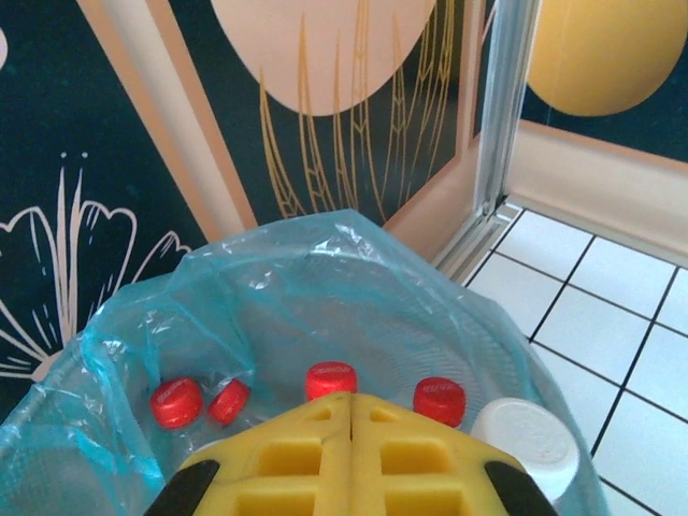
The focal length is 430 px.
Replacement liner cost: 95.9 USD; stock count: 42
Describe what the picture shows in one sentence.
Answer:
A yellow gripper is held over a container lined with a translucent blue plastic bag holding red caps and a white lid, next to patterned panels and a white tiled surface.
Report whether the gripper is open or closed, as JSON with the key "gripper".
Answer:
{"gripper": "closed"}
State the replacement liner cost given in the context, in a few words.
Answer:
95.9 USD
In terms of depth, which comes first from the camera: the bin at 321,252 or pixel 460,134? Answer in a sentence.
Answer:
That's the bin at 321,252.
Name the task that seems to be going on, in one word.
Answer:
Sorting
